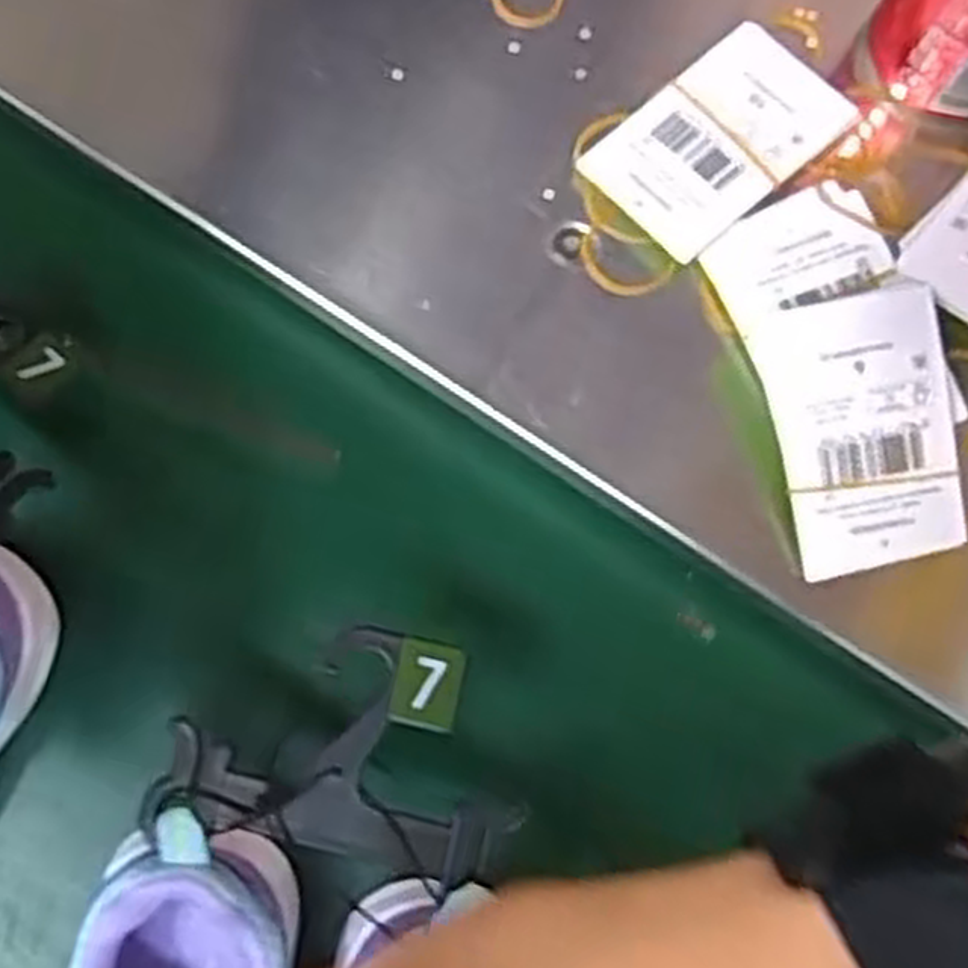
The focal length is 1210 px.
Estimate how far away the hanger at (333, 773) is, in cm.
33.5
